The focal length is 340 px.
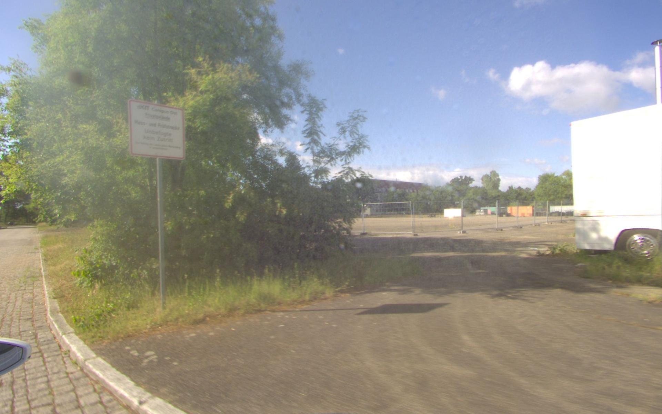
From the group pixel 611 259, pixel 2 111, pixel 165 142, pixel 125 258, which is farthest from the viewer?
pixel 611 259

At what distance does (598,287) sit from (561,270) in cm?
202

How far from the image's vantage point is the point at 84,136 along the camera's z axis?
5997 mm

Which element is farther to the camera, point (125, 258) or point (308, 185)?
point (308, 185)

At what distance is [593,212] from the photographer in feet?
28.6

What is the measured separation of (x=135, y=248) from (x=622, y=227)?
11.1 metres

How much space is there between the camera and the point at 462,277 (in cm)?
754

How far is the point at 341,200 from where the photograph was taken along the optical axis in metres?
8.83

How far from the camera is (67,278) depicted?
7468mm

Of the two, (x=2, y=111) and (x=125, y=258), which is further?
(x=2, y=111)

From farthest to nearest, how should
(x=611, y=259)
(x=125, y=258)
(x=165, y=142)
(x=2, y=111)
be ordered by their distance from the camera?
(x=611, y=259), (x=2, y=111), (x=125, y=258), (x=165, y=142)

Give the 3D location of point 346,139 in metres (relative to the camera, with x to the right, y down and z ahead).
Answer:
(0.39, -1.88, 9.00)

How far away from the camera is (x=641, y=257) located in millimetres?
7812

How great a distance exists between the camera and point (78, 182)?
5.97 meters

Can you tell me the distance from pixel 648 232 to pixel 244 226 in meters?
9.24

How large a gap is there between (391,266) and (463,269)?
1.98 meters

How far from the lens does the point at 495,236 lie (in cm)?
1890

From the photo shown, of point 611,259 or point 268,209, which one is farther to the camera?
point 611,259

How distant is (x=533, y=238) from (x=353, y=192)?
521 inches

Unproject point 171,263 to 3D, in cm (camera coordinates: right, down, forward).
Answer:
(-322, 97, 683)

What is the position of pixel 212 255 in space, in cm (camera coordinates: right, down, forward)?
(-237, 81, 676)

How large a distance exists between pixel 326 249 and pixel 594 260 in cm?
674

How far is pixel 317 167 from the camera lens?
366 inches
